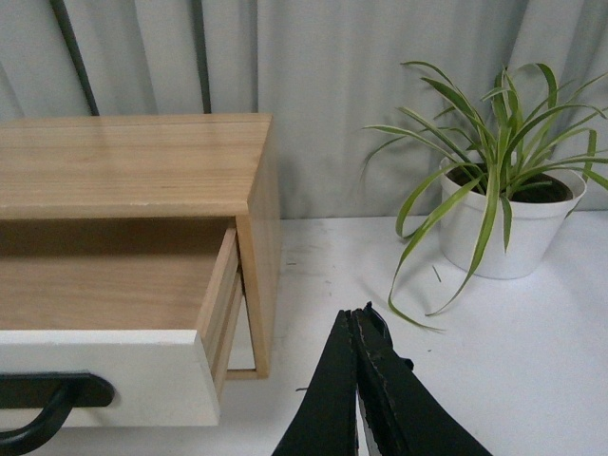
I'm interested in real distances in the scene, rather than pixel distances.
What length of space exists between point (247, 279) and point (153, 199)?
10.0 cm

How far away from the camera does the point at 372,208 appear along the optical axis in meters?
0.684

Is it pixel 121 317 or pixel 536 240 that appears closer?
pixel 121 317

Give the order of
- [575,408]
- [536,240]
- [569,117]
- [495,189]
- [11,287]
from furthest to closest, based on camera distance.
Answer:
[569,117]
[536,240]
[495,189]
[575,408]
[11,287]

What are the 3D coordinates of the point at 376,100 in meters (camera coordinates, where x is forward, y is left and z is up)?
(0.563, -0.108, 0.198)

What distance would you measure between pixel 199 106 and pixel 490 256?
1.514ft

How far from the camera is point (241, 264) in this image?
1.054 feet

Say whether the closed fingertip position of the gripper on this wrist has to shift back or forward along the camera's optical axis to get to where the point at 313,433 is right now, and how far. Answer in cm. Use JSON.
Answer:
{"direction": "back", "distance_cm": 3.9}

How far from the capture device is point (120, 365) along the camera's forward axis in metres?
0.199

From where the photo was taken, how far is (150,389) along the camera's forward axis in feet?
0.688

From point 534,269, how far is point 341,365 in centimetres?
57.5

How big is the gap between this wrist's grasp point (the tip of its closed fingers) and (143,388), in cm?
15.9

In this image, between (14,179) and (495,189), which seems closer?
(14,179)

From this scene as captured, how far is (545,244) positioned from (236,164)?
0.433 metres

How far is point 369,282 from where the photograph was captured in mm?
544

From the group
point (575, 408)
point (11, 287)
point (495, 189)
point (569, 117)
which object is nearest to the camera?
point (11, 287)

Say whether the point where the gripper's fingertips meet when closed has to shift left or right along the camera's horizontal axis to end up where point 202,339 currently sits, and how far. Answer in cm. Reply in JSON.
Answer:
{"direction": "left", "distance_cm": 6.2}

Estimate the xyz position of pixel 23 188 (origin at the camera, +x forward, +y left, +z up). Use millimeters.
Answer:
(312, 234, 37)

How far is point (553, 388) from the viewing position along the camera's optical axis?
15.50 inches

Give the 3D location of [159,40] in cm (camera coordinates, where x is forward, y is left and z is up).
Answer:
(49.0, 19.0, 25.1)

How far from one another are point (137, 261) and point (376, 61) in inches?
16.22

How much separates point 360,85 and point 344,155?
0.371ft

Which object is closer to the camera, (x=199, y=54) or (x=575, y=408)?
(x=575, y=408)

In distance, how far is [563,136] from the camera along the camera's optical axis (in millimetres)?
520

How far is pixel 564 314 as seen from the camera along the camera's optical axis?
48.2cm

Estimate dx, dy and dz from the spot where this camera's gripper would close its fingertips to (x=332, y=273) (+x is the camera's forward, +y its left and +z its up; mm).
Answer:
(465, -35, -38)

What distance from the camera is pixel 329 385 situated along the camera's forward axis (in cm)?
7.2
